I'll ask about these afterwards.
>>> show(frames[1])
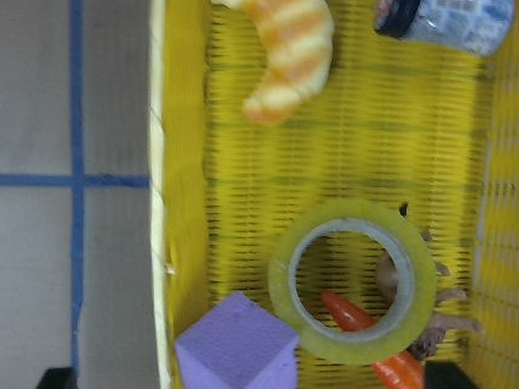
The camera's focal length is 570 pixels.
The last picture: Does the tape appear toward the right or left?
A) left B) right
B
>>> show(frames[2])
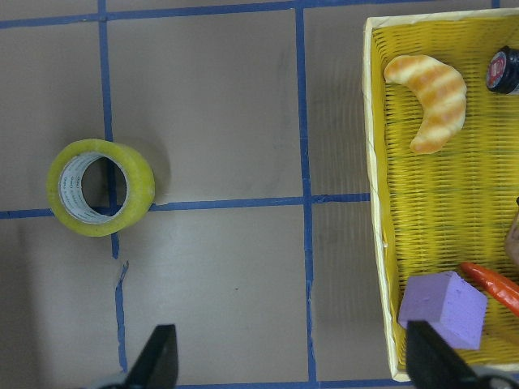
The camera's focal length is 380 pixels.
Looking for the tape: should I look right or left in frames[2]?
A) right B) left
B
